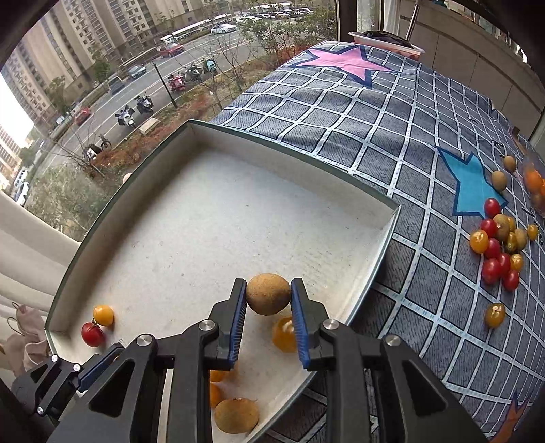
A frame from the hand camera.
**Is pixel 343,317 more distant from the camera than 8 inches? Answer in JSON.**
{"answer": false}

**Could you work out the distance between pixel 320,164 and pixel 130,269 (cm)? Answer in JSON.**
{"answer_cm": 18}

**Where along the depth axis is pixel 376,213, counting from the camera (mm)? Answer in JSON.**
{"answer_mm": 133}

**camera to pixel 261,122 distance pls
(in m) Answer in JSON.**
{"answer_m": 0.21}

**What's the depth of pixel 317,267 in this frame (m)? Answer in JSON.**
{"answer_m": 0.14}

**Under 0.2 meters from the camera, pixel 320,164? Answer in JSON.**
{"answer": true}

